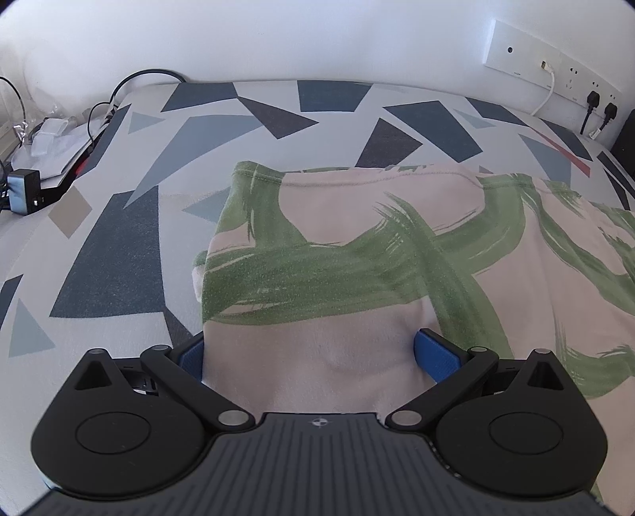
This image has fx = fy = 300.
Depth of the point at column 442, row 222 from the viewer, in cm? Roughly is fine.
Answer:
19 cm
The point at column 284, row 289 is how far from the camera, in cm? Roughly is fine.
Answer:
15 cm
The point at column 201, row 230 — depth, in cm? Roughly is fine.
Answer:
21 cm
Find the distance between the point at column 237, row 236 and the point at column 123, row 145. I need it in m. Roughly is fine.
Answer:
0.27 m
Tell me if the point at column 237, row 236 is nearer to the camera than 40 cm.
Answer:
yes
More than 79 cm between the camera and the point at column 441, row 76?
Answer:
no
